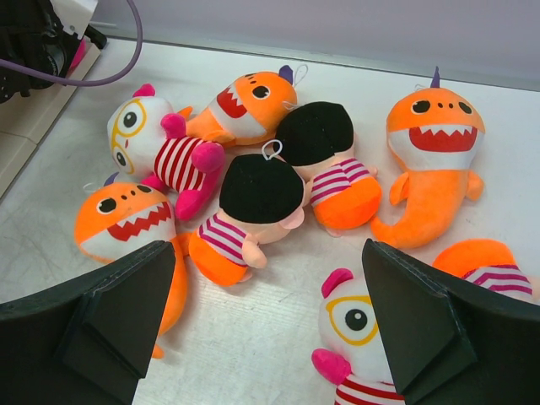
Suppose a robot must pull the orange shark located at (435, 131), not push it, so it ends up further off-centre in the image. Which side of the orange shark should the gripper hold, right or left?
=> Right
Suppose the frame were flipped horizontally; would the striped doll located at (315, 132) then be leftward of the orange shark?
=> No
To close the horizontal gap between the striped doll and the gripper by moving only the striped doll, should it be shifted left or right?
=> Left
